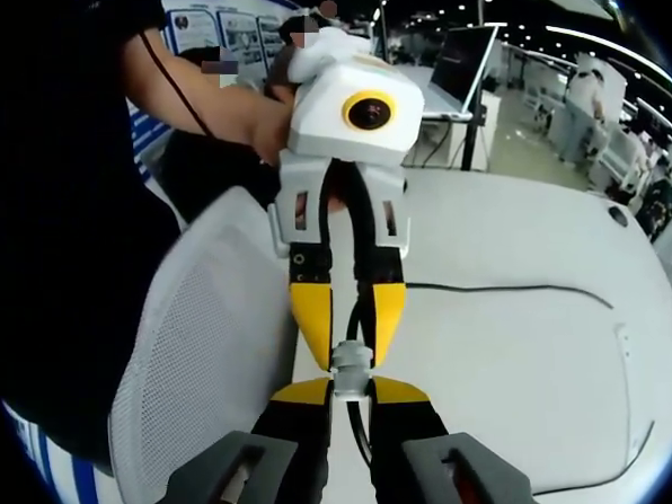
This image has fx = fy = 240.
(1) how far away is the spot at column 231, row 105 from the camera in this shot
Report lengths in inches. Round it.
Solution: Roughly 7 in
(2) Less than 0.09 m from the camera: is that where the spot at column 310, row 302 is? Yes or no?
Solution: No
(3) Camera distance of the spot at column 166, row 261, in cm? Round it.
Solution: Roughly 21 cm
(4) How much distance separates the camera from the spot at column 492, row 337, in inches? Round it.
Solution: Roughly 10 in
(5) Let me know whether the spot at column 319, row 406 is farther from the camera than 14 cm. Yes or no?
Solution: No
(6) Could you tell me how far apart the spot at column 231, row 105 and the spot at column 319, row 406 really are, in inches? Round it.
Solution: Roughly 10 in
